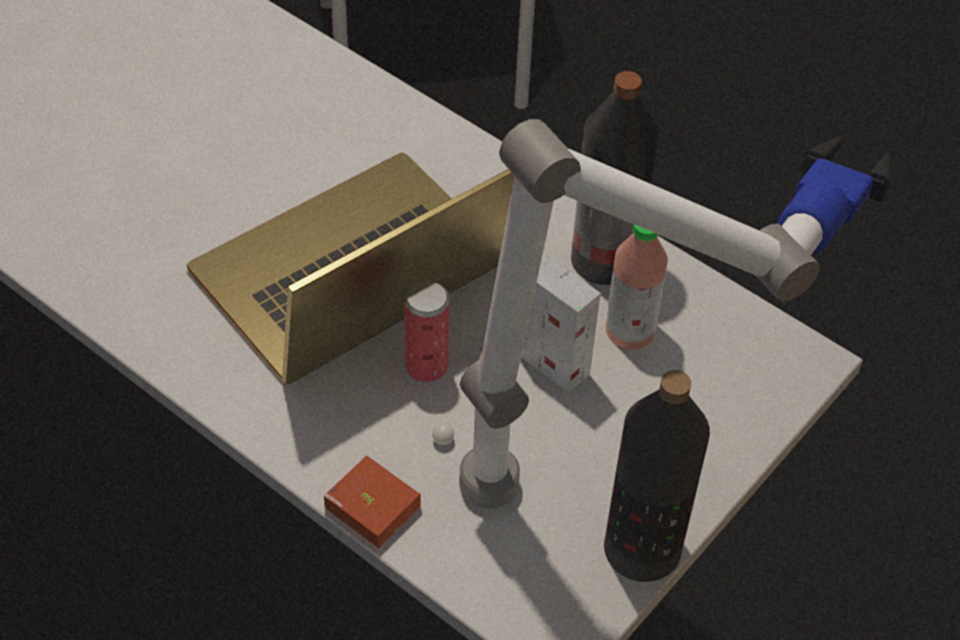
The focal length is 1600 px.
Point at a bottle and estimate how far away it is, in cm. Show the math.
Position in the image: (656, 481)
Edges: (616, 468), (698, 482)
Size in pixels = √((698 - 616)² + (482 - 468)²) = 83 px
Real size ≈ 8.6 cm
Depth = focal length × real size / size in pixels = 1600 × 8.6 / 83 = 165.8 cm
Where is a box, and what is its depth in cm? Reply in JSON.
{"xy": [561, 325], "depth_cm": 186.1}
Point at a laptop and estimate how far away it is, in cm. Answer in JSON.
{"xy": [359, 278], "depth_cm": 182.7}
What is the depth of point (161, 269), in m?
2.046
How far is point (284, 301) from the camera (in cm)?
200.1
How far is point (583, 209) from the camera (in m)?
1.969
